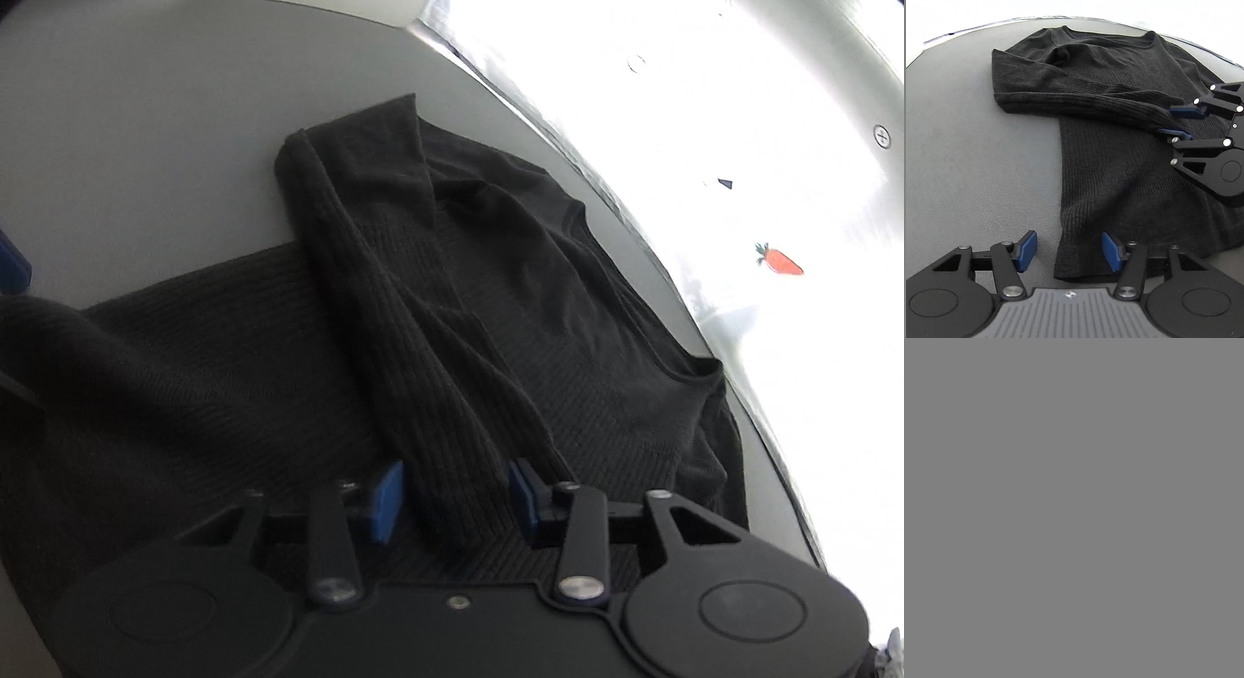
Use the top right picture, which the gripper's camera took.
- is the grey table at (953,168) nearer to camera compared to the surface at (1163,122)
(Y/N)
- Y
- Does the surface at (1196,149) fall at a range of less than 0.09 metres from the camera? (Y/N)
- N
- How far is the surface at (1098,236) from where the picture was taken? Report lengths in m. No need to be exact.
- The surface at (1098,236) sits about 0.16 metres away.
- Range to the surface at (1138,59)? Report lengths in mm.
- Somewhere near 348 millimetres.
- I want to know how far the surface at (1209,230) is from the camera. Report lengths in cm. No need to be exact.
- 17 centimetres, roughly.
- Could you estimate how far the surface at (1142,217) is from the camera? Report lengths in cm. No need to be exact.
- About 18 centimetres from the camera.
